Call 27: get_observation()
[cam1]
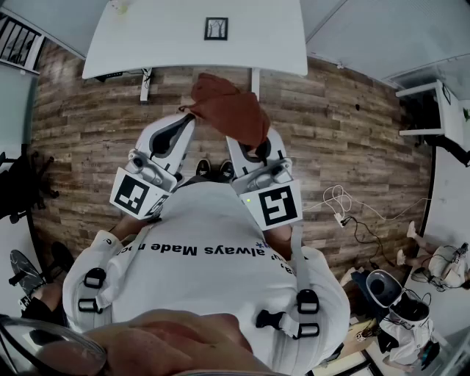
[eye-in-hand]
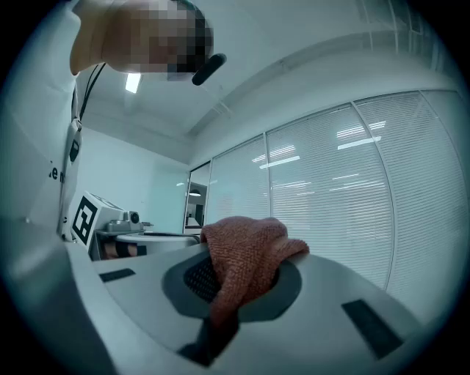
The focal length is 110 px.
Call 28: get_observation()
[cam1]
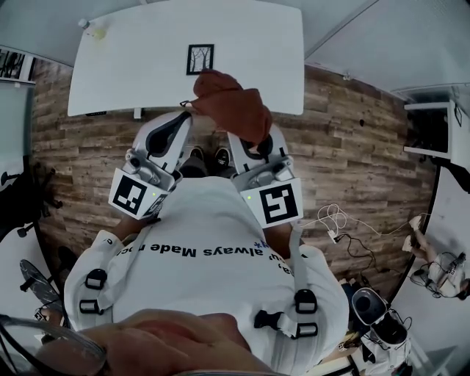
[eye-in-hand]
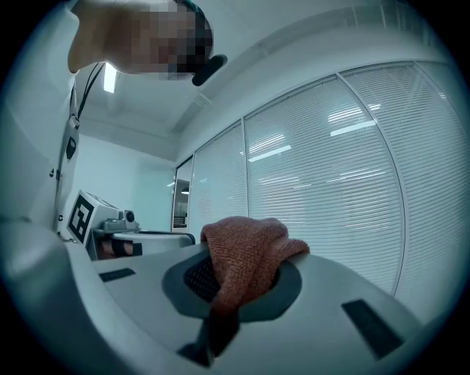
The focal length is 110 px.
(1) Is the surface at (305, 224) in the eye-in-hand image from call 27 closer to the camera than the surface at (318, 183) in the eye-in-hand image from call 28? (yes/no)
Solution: No
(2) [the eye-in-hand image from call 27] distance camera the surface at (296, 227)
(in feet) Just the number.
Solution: 2.6
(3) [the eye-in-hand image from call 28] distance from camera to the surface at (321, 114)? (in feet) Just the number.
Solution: 1.8
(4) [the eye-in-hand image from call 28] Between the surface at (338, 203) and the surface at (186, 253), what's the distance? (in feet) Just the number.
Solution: 2.3
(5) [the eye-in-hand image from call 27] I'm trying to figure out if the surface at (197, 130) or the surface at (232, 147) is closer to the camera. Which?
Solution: surface at (232, 147)
